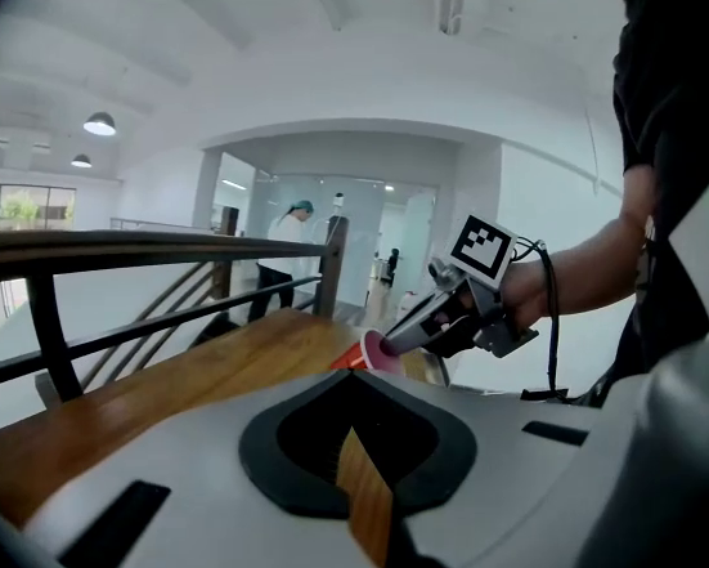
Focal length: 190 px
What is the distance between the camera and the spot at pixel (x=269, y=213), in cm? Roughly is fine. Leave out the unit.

366

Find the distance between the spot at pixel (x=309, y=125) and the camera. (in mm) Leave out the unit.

1536

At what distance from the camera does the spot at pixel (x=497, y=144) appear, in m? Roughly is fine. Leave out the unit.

1.23

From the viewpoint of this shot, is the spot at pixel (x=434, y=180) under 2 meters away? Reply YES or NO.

NO

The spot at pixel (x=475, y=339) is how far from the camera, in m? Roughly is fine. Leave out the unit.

0.20

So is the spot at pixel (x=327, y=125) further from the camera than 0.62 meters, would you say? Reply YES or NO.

YES

